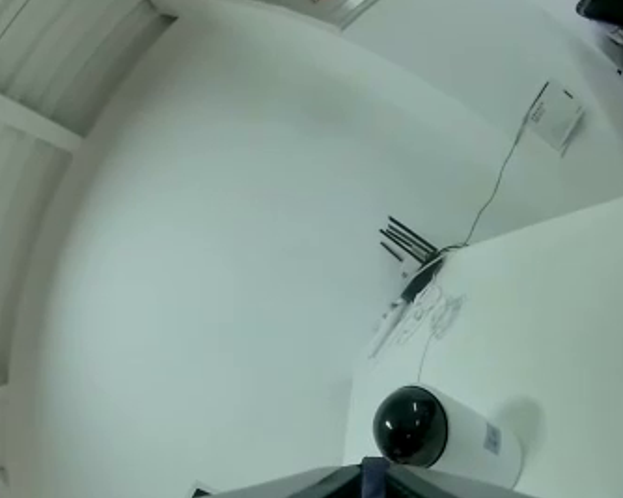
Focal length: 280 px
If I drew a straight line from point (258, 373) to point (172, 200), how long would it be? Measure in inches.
~33.9 inches.
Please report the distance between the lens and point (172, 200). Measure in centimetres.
~130.7 centimetres.
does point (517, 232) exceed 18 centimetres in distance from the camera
Yes.
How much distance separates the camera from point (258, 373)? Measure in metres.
~1.128 metres.
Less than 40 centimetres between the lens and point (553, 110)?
No.
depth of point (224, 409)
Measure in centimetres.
~113.5 centimetres.
